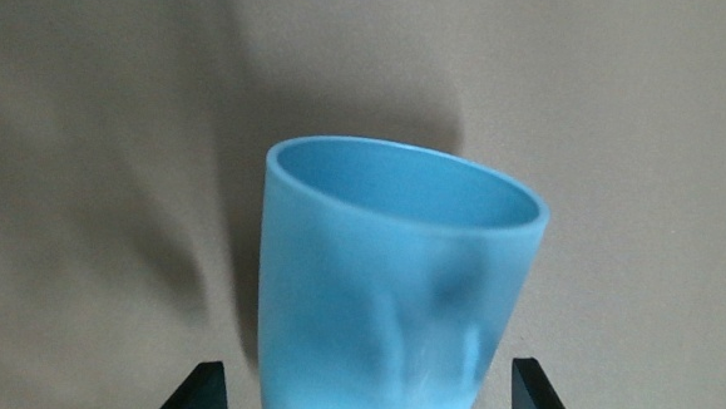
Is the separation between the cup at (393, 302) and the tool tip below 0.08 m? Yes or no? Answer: yes
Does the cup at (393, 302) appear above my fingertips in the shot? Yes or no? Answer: yes
